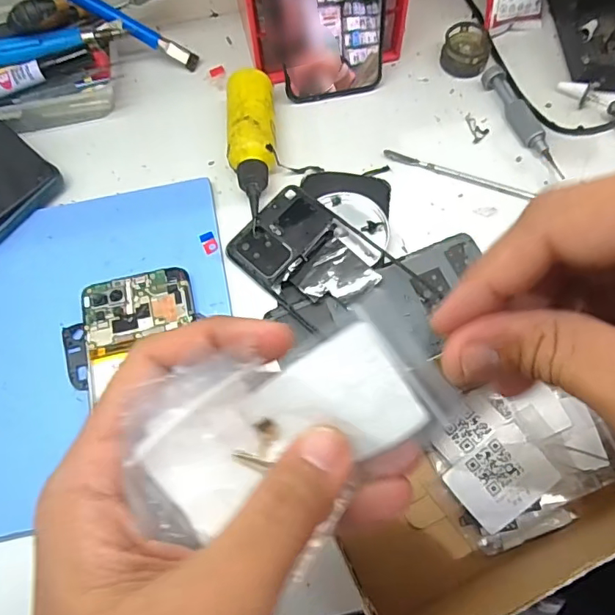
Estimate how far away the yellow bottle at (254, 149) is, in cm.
37.9
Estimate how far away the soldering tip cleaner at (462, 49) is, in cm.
42.4
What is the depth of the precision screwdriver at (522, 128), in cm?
39.3
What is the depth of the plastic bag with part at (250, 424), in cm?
16.1
